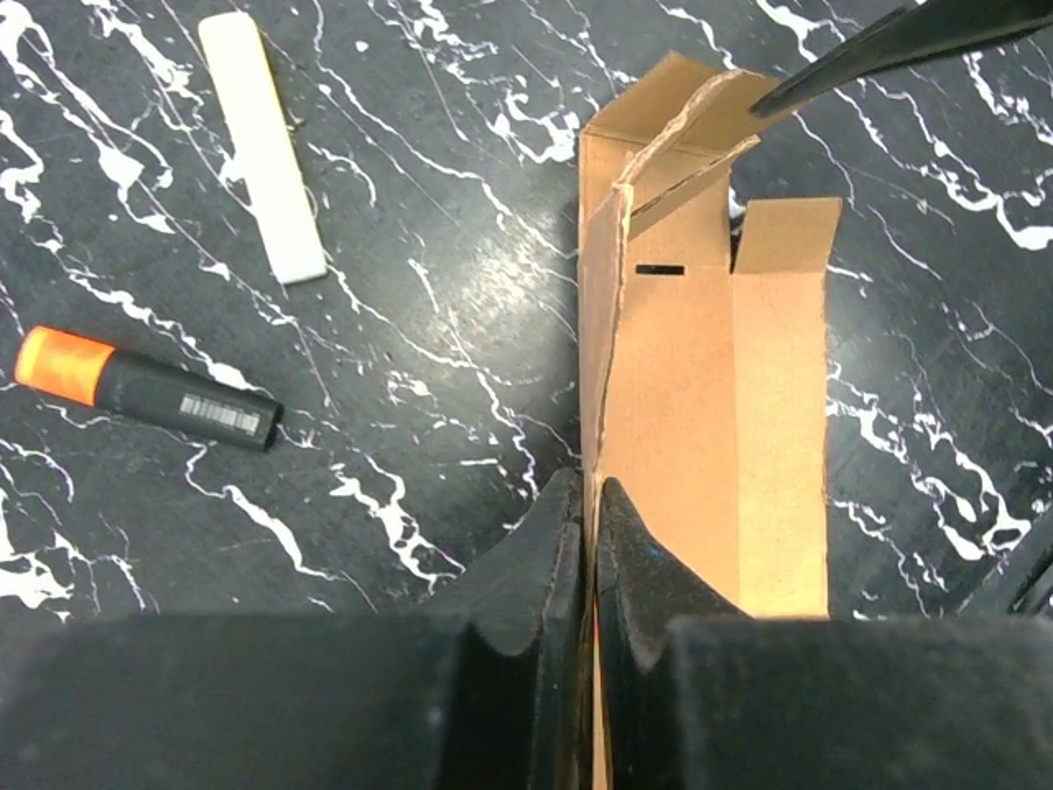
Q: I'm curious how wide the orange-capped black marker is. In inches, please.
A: 1.0 in or so.
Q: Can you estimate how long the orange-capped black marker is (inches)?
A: Around 4.3 in long.
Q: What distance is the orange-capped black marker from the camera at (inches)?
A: I'd say 11.8 in.
